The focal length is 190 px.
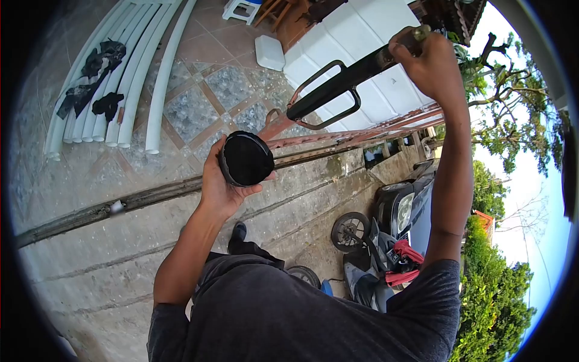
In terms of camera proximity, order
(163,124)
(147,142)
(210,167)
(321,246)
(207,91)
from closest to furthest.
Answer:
(210,167) < (147,142) < (163,124) < (207,91) < (321,246)

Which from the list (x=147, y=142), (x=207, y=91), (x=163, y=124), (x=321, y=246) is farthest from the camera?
(x=321, y=246)

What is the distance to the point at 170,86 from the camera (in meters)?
0.958

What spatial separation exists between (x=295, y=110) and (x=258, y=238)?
4.130 feet

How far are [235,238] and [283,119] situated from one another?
108.7 centimetres

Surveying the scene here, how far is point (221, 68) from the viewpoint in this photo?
3.901 ft

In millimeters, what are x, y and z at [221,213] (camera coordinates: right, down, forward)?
(-109, 59, 267)

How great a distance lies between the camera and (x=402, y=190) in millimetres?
2286

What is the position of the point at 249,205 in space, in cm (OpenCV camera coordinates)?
(-34.1, 23.9, 142.2)

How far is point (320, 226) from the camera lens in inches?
75.26

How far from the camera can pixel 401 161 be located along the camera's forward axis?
3.329 meters

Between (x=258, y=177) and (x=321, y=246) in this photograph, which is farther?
(x=321, y=246)

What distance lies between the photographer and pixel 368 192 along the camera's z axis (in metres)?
2.573

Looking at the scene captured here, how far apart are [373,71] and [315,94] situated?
0.470ft

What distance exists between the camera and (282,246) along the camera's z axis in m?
1.599

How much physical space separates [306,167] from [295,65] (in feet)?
3.222

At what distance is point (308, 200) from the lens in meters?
1.816

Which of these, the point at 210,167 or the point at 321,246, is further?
the point at 321,246

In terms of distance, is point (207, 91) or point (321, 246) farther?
point (321, 246)

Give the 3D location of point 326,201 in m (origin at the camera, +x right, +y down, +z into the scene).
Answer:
(0.367, 0.284, 1.967)

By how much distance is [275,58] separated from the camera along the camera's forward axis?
1.387 metres

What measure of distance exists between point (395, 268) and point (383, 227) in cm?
92.8

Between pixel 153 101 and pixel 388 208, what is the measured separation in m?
2.611
